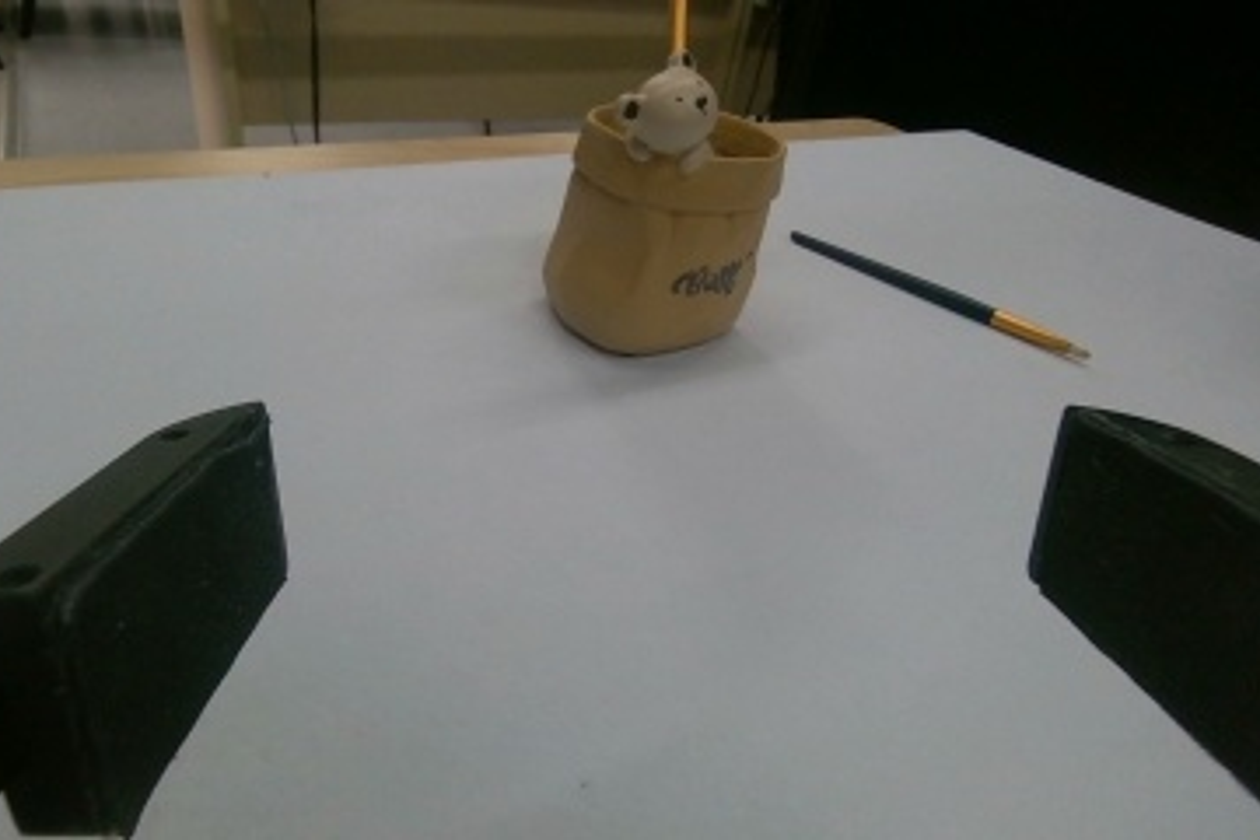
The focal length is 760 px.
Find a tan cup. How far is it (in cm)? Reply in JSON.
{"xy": [652, 253], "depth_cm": 26.6}
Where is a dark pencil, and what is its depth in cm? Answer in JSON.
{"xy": [995, 320], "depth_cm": 35.5}
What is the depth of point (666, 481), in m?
0.24
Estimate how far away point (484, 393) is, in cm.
26.1
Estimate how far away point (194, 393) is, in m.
0.24
